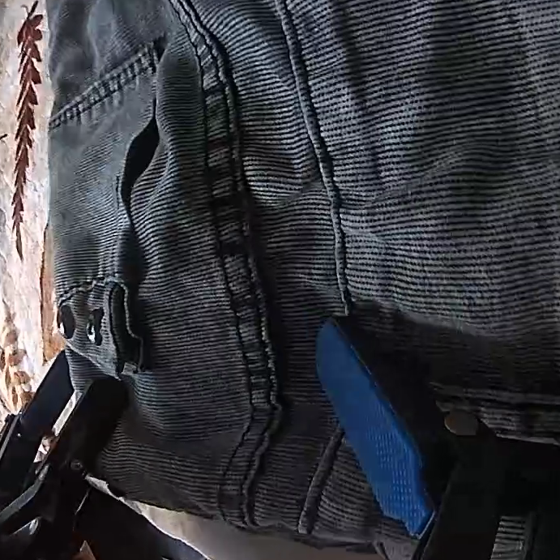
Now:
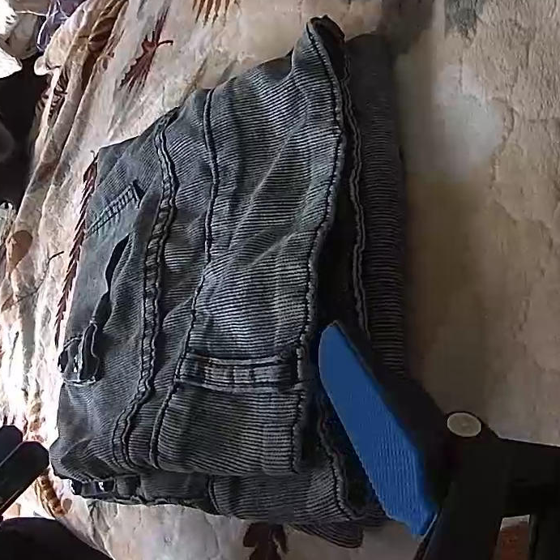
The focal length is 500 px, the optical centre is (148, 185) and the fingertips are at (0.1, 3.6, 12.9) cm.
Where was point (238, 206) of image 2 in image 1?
[369, 95]
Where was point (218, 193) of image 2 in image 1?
[310, 69]
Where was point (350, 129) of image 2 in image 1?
out of view
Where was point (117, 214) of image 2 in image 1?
[116, 92]
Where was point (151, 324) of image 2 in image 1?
[247, 300]
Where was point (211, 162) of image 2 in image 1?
[278, 8]
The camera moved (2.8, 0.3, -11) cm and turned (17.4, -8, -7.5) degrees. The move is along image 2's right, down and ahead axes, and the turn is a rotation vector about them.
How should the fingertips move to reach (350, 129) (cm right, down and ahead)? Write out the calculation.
In image 1: out of view, so can't triangulate
Estimated depth ≈ 17.2 cm
Right of the camera ≈ 7.4 cm
Down from the camera ≈ -2.1 cm
From the fingertips = (right, down, depth) − fingertips = (7.4, -2.1, 17.2) − (0.1, 3.6, 12.9) = (7.3, -5.7, 4.3) cm
Between the fingers? no
